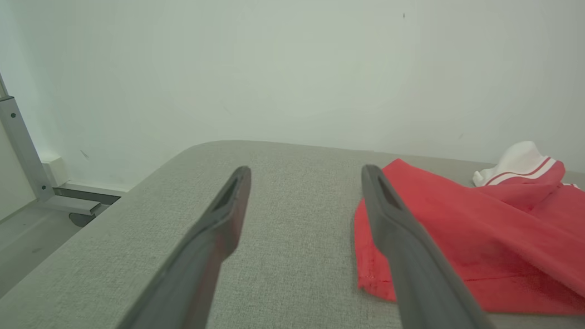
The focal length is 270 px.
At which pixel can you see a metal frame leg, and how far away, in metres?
[21,147], 0.796 metres

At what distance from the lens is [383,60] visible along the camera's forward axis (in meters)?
0.59

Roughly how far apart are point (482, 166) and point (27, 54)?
1.16 metres

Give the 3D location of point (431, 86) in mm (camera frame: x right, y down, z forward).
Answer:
(317, -177, 599)

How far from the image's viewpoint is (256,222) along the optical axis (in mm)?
315

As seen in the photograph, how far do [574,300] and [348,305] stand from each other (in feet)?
0.64

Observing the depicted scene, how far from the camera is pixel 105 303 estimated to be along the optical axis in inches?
9.23

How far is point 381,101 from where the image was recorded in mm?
631

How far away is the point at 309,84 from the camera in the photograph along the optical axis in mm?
645

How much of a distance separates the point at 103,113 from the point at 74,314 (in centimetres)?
71.7

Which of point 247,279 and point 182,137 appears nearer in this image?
point 247,279

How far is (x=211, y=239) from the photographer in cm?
7.8

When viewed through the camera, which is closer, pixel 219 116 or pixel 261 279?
pixel 261 279

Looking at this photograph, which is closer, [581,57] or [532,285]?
[532,285]

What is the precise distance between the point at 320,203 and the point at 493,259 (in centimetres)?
18.7

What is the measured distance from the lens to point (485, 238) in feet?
0.76

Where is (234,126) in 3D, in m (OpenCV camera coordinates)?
(-0.152, -0.101, 0.722)

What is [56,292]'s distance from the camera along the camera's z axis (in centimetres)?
24.6
